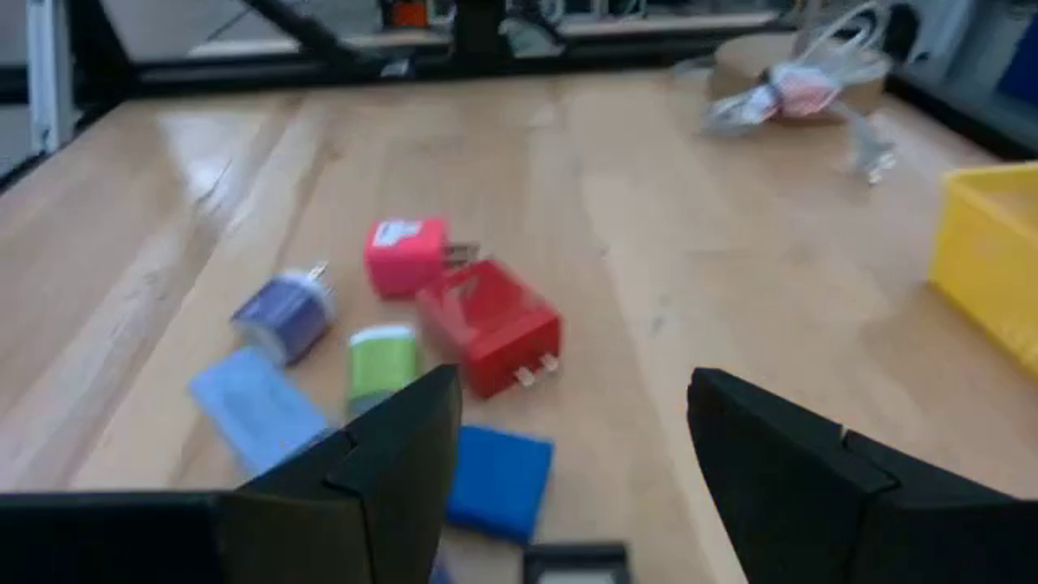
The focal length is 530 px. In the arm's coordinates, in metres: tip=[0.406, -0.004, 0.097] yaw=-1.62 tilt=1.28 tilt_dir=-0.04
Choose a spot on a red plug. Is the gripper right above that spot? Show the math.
Red plug: pixel (495, 325)
Spot straight below the gripper: (568, 576)
Offset right in the image ≈ -0.025 m
Offset up in the image ≈ 0.096 m
Image right, in the arm's axes = (cos(yaw), sin(yaw)) = (cos(-1.62), sin(-1.62)) = (-0.049, -0.999)
Image up, in the arm's axes = (-sin(yaw), cos(yaw)) = (0.999, -0.049)
Move = offset right × image right + offset up × image up = -0.025 × (-0.049, -0.999) + 0.096 × (0.999, -0.049) = (0.097, 0.020) m
Target = tip + move = (0.406, -0.004) + (0.097, 0.020) = (0.503, 0.016) m
Distance to move = √(0.097² + 0.020²) = 0.099 m
Lined up (within 0.02 m)? 0.099 ≥ 0.02, so no
